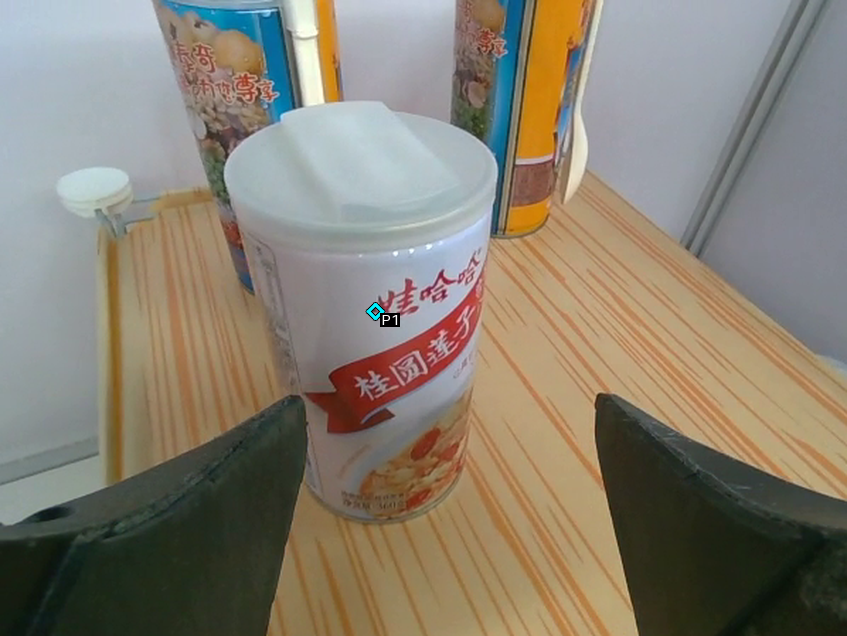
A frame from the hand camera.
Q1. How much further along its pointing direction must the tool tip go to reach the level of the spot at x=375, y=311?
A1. 0.5 cm

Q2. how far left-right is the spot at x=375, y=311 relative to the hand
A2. Left by 1.6 cm

